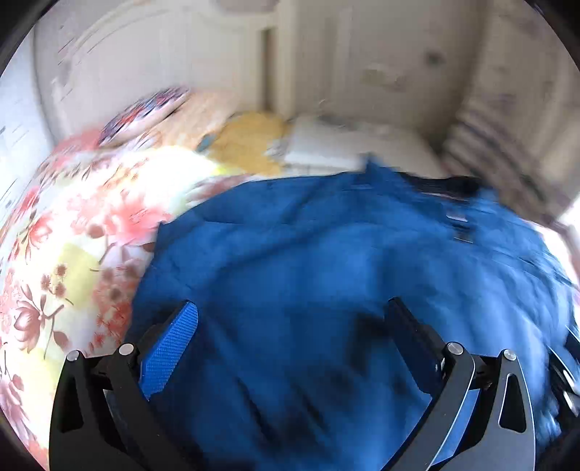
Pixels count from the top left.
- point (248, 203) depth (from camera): 0.195 m
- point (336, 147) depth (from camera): 0.656 m
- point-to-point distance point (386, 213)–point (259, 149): 0.547 m
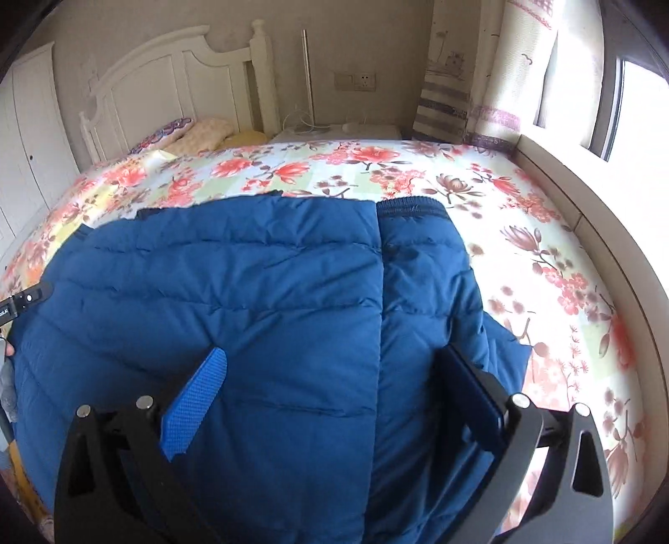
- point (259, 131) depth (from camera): 1.097 m
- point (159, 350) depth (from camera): 0.115 m
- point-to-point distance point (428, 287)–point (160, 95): 1.626 m
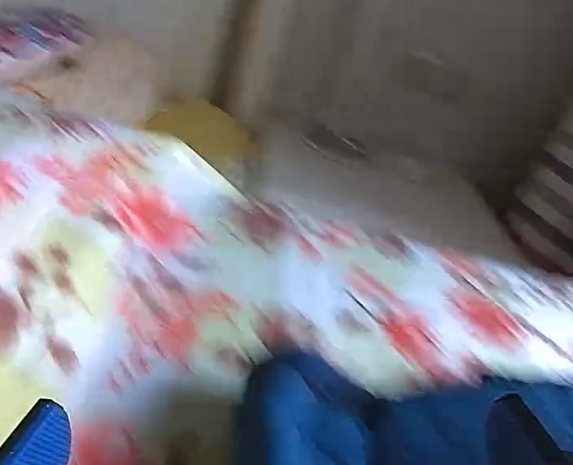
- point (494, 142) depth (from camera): 1.231 m
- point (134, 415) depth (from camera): 0.250 m
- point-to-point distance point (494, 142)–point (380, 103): 0.331 m
